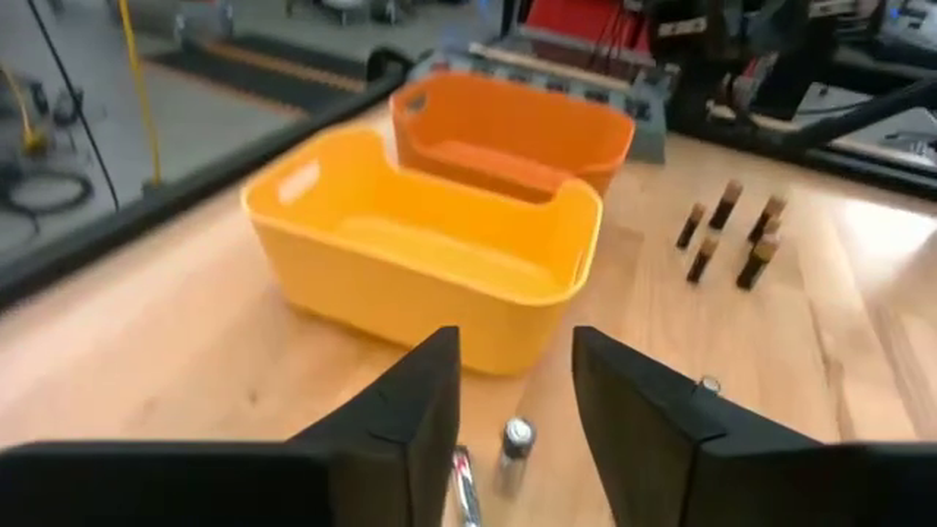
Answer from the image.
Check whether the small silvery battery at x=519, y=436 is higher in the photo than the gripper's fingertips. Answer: No.
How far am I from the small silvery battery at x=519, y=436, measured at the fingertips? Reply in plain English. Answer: Close to 11.0 cm.
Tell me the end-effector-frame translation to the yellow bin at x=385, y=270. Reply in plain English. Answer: It's 5.6 cm left, 3.0 cm down and 13.6 cm forward in the gripper's frame.
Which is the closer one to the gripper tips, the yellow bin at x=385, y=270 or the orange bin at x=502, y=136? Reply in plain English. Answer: The yellow bin sits closer.
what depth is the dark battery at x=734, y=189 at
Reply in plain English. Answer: Approximately 43.4 cm.
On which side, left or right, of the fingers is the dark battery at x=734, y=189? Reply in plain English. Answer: From what I can see, right.
